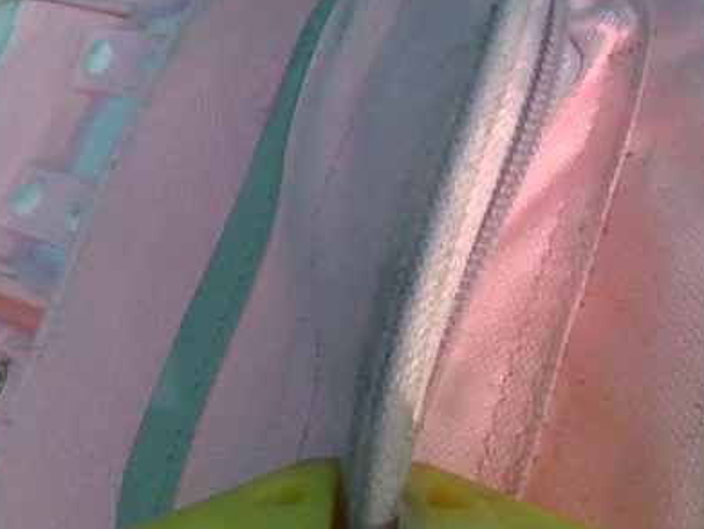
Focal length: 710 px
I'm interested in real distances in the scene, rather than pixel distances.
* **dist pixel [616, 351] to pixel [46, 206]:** 23.2 cm.
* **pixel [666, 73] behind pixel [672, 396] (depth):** 2.4 cm.
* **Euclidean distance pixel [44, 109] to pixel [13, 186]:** 3.7 cm.
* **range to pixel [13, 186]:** 28.7 cm.
